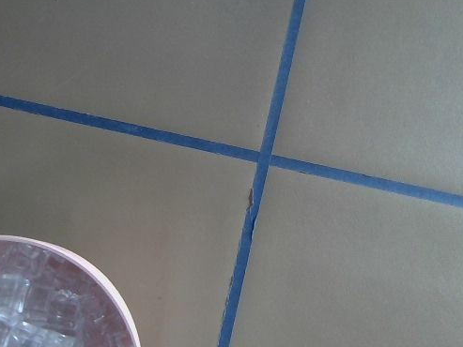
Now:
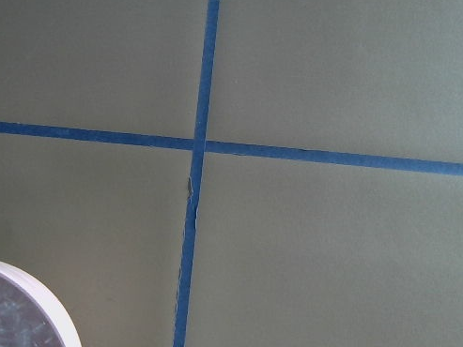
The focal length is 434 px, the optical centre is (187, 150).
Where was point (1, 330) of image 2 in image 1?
[58, 317]
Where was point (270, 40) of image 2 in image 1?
[346, 65]
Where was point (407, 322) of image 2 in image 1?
out of view
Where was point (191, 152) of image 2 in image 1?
[255, 164]
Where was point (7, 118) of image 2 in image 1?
[78, 108]
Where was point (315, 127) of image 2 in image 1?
[380, 154]
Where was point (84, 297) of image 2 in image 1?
[134, 293]
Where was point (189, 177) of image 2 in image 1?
[251, 188]
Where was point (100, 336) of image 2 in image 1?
[146, 333]
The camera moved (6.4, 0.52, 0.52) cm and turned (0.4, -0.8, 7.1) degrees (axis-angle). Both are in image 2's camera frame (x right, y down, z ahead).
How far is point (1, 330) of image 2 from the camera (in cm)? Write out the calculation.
In image 1: (58, 317)
Lens distortion: small
Corrected for the turn = (58, 317) rotated by (-0.4, 0.8, -7.1) degrees = (86, 334)
Disparity in x = 86 - 1 = 85 px
Pixels from centre = 86 - 187 = -101 px
Depth = (focal length * move right - pixels from centre * move ahead) / disparity = (434 * 6.4 - (-101) * 0.52) / 85 = (2777.6 - (-52.52)) / 85 = 2830.12 / 85 = 33.3 cm
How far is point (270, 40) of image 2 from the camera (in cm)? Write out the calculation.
In image 1: (346, 65)
Lens distortion: small
Corrected for the turn = (346, 65) rotated by (-0.4, 0.8, -7.1) degrees = (341, 48)
Disparity in x = 341 - 270 = 71 px
Pixels from centre = 341 - 187 = 154 px
Depth = (focal length * move right - pixels from centre * move ahead) / disparity = (434 * 6.4 - 154 * 0.52) / 71 = (2777.6 - 80.08) / 71 = 2697.52 / 71 = 38.0 cm
